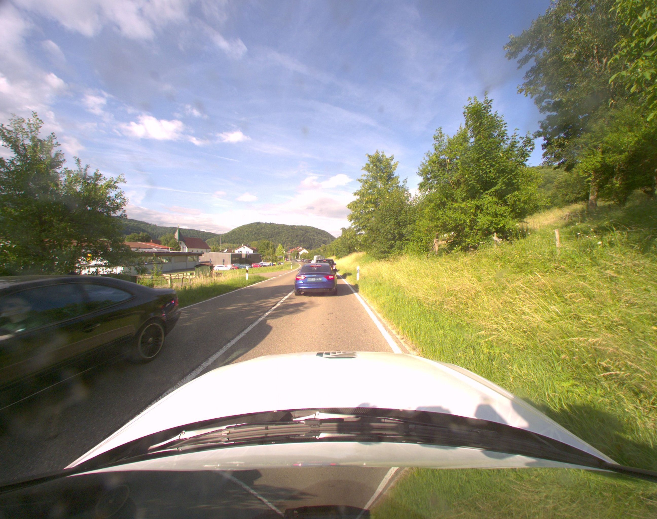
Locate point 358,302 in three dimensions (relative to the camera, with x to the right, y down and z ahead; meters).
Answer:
(0.87, 1.54, 8.59)

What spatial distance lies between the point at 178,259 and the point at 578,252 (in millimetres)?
78670

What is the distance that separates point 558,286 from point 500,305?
108 cm

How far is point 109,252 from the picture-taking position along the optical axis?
802 cm

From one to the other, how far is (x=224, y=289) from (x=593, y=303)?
487 inches

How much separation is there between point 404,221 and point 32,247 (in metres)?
22.1

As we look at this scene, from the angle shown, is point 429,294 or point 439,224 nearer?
point 429,294

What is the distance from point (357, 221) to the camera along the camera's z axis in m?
32.3

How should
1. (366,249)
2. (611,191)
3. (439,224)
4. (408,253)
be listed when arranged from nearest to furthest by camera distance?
(439,224) → (611,191) → (408,253) → (366,249)

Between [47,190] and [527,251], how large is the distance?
44.8 feet

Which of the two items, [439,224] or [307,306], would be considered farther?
[439,224]

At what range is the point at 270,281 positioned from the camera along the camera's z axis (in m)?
17.6

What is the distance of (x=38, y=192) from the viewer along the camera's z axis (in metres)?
6.34

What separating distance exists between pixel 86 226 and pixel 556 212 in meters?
29.6

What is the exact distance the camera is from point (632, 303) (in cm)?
374

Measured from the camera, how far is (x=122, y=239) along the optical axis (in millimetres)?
7924

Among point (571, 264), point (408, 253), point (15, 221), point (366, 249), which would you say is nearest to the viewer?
point (571, 264)

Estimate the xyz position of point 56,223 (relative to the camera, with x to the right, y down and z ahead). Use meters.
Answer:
(-7.83, -0.95, 6.95)

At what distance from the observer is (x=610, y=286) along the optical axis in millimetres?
4141

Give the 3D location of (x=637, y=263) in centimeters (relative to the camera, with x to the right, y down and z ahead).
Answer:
(559, 10, 452)

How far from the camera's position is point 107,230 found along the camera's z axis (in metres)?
7.13

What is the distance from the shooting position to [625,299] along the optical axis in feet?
12.3

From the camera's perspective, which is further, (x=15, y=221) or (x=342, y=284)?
(x=342, y=284)
